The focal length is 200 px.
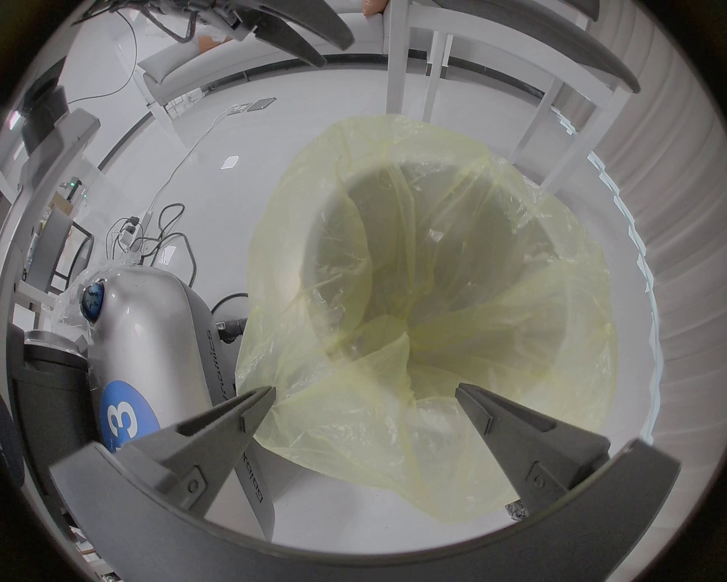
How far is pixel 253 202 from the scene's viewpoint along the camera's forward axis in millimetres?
462

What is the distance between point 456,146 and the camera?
15.6 cm

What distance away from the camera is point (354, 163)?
0.148m

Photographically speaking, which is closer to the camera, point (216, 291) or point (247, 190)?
point (216, 291)

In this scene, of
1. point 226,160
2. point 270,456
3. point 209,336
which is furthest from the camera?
point 226,160

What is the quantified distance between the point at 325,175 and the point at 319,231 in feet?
0.165

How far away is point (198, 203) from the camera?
0.479m

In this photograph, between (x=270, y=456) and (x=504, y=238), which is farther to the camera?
(x=270, y=456)

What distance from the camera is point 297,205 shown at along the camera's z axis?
139 mm

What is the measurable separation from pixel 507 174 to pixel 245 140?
89.4 centimetres

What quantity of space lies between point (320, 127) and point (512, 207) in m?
0.735

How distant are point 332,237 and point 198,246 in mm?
509

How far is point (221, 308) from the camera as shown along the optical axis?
371mm

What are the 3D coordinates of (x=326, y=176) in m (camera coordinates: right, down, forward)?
(-0.030, -0.092, 0.143)

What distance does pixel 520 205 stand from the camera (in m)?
0.146

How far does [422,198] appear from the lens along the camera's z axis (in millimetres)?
179

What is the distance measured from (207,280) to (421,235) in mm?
474

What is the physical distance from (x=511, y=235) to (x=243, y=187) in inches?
25.59

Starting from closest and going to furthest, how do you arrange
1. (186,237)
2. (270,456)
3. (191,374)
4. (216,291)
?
(191,374)
(270,456)
(216,291)
(186,237)

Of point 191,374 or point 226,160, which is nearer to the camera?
point 191,374

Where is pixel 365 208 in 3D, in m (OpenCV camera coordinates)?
(0.002, -0.075, 0.171)

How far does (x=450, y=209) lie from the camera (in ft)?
0.587

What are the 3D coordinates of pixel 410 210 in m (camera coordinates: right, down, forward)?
(0.047, -0.080, 0.184)
